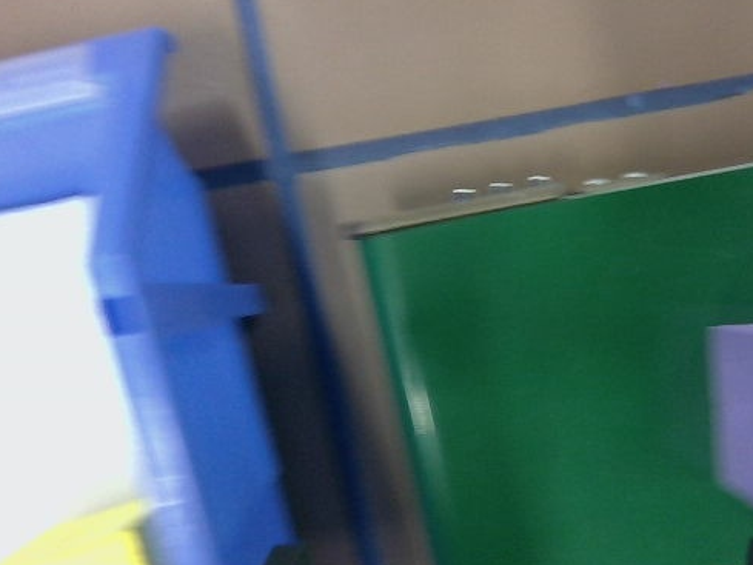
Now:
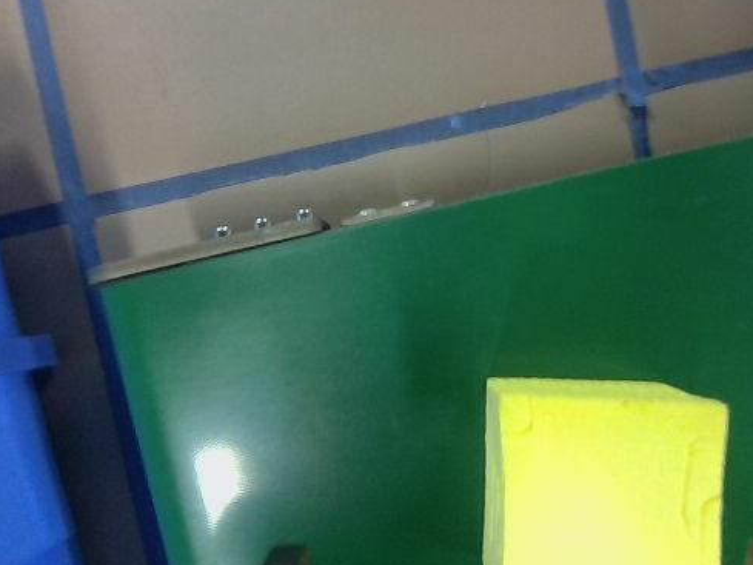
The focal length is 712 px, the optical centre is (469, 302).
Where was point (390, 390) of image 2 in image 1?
[618, 340]
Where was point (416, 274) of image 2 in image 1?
[646, 236]
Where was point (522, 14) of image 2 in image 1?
[702, 4]
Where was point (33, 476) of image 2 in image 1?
[247, 415]
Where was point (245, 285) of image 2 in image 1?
[492, 240]
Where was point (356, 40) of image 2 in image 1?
[549, 20]
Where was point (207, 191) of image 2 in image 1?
[402, 155]
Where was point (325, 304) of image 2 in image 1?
[564, 260]
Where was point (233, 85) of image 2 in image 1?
[432, 55]
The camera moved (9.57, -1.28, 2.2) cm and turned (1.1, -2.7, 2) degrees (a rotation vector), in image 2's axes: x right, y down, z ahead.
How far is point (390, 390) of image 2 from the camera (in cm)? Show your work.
Match in image 1: (618, 340)
Lens distortion: small
Without the rotation = (618, 340) rotated by (-1.1, 2.7, -2) degrees = (655, 348)
Shift in x = 655 − 390 = 265 px
Pixels from centre = 655 − 469 = 186 px
Depth = (focal length × move right − pixels from centre × move ahead) / shift = (712 × 9.57 − 186 × 2.2) / 265 = (6813.84 − 409.2) / 265 = 6404.64 / 265 = 24.2 cm
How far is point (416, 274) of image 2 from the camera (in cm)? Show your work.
Match in image 1: (646, 236)
Lens distortion: small
Without the rotation = (646, 236) rotated by (-1.1, 2.7, -2) degrees = (680, 242)
Shift in x = 680 − 416 = 264 px
Pixels from centre = 680 − 469 = 211 px
Depth = (focal length × move right − pixels from centre × move ahead) / shift = (712 × 9.57 − 211 × 2.2) / 264 = (6813.84 − 464.2) / 264 = 6349.64 / 264 = 24.1 cm
